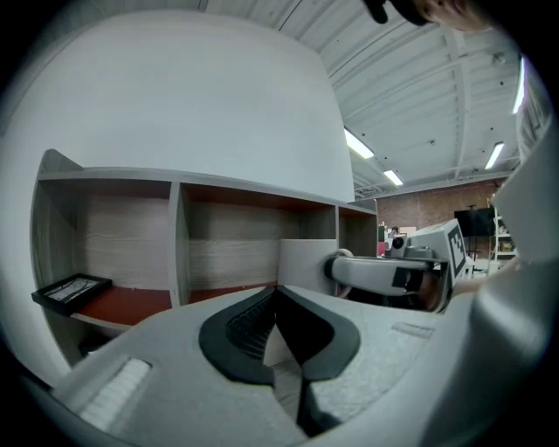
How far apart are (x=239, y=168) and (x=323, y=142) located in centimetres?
39.4

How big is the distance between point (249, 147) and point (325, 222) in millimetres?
289

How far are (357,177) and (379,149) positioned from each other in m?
1.347

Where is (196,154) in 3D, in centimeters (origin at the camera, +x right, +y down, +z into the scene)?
(-19.8, -16.5, 27.0)

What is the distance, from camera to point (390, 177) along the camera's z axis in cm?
261.3

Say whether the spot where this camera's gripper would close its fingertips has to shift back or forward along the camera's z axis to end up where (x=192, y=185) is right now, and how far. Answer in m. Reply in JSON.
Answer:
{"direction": "forward", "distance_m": 0.052}

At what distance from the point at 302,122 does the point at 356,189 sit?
180.69 inches

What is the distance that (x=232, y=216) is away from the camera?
0.307 m

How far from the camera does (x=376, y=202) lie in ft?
1.357

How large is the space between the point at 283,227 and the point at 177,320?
0.334 meters

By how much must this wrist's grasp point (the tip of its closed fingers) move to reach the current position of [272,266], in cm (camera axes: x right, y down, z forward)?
(-2.6, 6.9, 23.7)

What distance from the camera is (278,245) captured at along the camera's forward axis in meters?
0.363

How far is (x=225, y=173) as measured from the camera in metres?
0.303

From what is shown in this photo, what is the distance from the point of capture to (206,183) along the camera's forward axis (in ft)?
0.538

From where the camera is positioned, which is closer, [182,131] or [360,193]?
[182,131]

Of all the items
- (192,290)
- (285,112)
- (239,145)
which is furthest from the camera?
(285,112)

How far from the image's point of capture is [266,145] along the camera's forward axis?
36.3 centimetres

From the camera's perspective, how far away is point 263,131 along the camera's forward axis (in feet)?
1.182

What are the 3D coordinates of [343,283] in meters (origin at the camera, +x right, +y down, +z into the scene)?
(0.059, 0.056, 0.107)

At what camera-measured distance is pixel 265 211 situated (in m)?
0.350

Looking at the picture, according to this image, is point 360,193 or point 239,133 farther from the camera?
point 360,193

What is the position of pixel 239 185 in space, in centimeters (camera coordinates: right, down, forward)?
(-5.8, -5.4, 18.8)

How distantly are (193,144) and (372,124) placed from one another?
2618 millimetres

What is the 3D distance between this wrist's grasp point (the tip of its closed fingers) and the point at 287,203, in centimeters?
20.3

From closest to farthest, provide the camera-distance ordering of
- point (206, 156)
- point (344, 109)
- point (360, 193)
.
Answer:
point (206, 156) → point (344, 109) → point (360, 193)

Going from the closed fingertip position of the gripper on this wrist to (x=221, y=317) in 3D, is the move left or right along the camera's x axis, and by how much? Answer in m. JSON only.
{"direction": "left", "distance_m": 0.039}

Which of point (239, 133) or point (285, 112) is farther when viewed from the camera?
point (285, 112)
